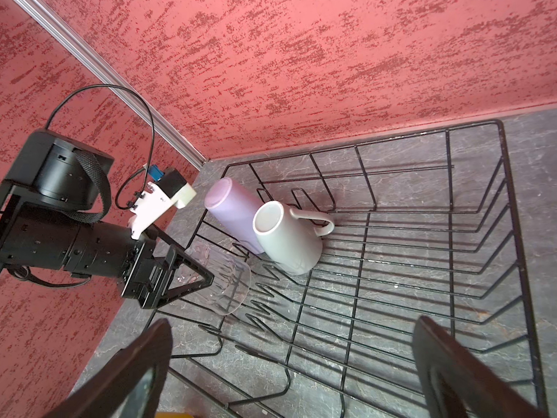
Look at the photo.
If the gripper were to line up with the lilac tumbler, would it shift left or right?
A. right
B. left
B
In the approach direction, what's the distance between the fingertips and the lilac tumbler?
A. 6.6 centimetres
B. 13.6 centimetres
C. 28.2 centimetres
C
